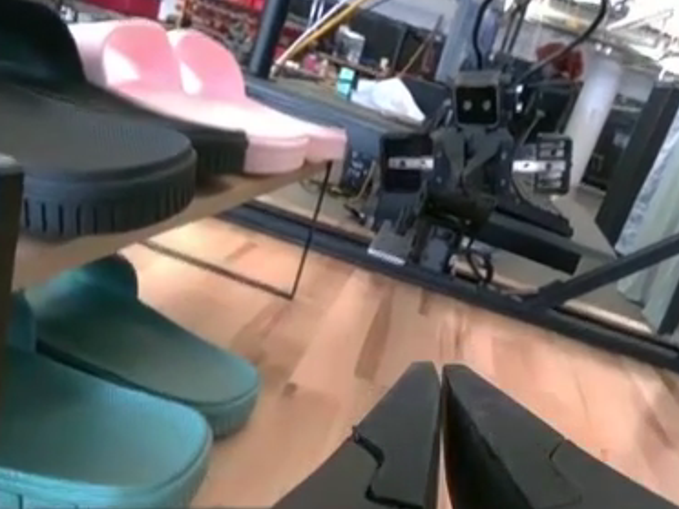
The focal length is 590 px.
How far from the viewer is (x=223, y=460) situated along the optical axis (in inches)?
13.66

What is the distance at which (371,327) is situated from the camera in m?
0.566

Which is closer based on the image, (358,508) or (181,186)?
(358,508)

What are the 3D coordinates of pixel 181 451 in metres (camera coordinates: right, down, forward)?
(-0.078, 0.099, 0.296)

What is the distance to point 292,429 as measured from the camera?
1.283 feet

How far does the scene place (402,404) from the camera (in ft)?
0.278

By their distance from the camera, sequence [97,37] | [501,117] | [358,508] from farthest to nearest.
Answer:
[501,117] → [97,37] → [358,508]

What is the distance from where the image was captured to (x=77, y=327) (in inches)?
14.87

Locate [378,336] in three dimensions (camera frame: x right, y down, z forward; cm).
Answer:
(3.8, 7.7, 54.9)

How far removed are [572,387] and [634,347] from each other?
172 mm

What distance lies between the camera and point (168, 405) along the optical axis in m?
0.326

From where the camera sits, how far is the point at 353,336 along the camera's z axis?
0.537 m

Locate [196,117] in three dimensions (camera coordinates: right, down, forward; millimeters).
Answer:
(-91, -87, 393)

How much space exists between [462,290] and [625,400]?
0.705 ft

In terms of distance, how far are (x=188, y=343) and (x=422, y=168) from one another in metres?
0.332

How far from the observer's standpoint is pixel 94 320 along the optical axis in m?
0.389

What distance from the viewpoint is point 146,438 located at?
30.0cm

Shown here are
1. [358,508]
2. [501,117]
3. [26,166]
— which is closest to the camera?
[358,508]

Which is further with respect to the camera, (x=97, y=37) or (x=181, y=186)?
(x=97, y=37)

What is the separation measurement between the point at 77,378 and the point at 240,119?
20.6cm

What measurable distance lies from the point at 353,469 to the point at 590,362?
62.9 cm

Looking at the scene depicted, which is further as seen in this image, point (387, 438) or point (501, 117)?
point (501, 117)

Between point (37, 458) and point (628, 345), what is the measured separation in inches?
24.58
